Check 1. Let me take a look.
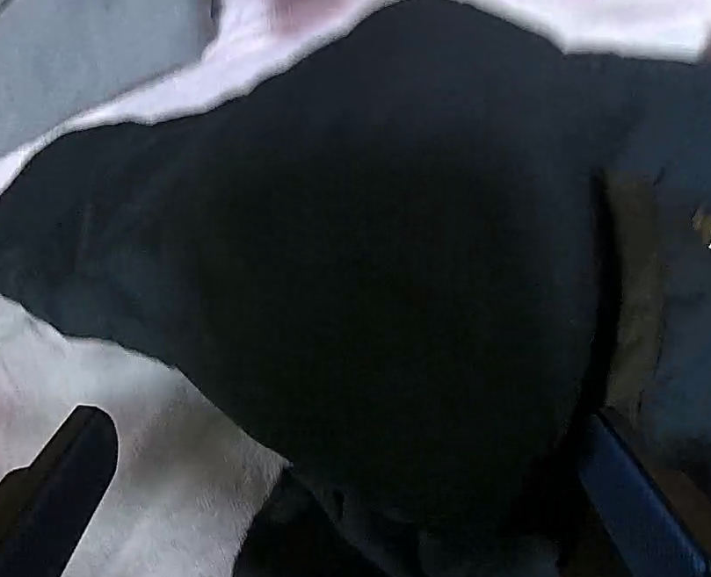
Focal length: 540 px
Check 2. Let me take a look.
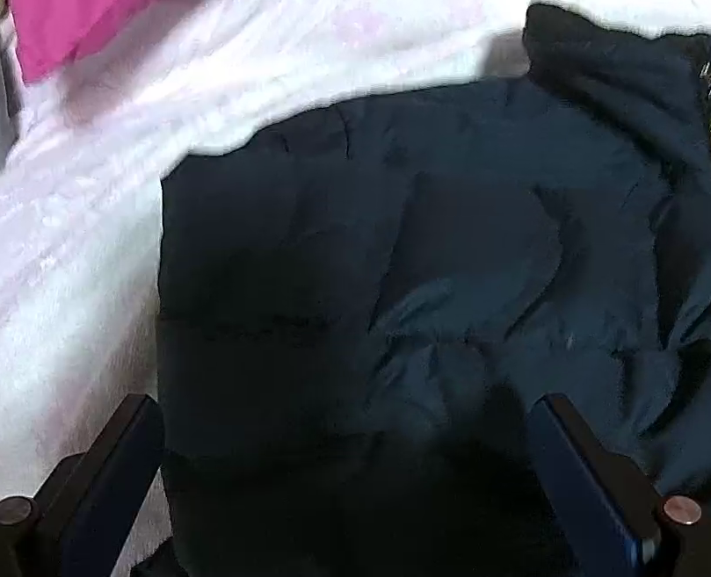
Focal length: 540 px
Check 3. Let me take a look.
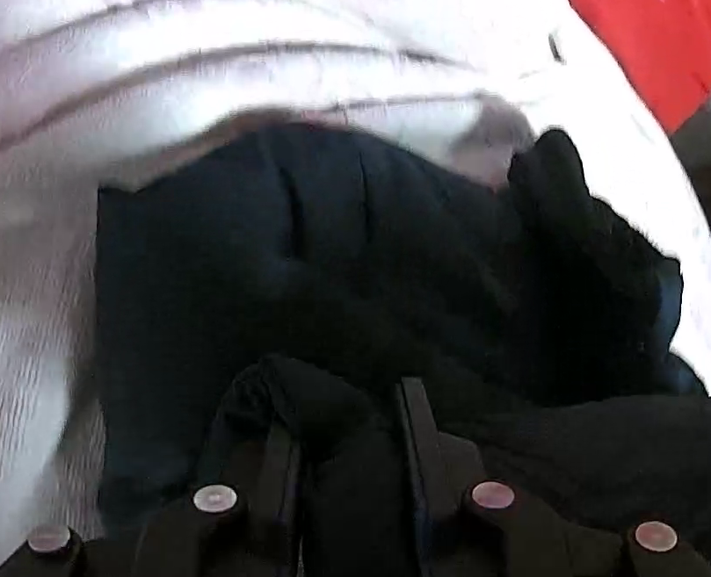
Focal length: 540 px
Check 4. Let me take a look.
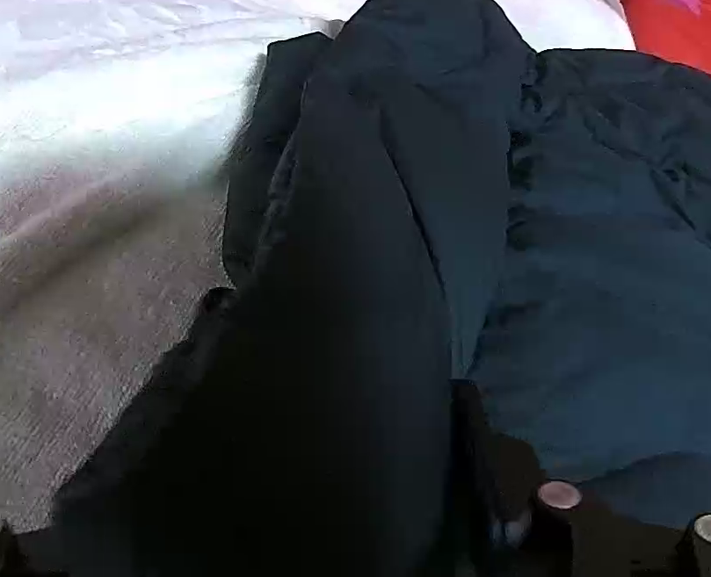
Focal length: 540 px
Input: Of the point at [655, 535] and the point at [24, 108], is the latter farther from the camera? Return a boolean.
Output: True
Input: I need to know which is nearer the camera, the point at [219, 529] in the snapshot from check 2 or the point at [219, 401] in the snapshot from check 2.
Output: point at [219, 529] in the snapshot from check 2
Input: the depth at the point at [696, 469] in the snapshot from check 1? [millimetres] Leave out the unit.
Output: 108
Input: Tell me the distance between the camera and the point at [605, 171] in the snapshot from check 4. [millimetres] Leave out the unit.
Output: 198
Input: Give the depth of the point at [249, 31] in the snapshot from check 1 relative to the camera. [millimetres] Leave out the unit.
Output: 354
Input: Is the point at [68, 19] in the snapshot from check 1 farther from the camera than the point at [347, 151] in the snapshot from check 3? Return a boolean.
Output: True
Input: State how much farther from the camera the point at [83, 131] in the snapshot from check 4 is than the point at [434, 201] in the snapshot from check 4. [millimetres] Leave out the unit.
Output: 34
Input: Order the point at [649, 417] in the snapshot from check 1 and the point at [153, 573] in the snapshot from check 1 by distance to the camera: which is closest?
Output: point at [649, 417] in the snapshot from check 1
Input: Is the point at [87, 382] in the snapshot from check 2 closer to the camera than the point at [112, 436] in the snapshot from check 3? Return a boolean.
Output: False
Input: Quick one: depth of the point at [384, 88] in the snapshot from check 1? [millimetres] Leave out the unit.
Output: 148
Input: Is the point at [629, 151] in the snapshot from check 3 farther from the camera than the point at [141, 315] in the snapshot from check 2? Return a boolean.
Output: True
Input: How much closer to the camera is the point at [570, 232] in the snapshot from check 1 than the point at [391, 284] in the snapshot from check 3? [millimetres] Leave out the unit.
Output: 41
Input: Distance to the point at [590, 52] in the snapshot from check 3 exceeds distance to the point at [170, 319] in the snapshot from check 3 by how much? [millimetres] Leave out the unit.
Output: 272
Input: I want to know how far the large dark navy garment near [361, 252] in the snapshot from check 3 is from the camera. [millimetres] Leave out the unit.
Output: 166
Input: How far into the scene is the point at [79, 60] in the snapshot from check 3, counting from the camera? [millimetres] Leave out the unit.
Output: 135
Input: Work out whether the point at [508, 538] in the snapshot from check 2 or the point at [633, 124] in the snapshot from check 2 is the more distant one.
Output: point at [633, 124] in the snapshot from check 2
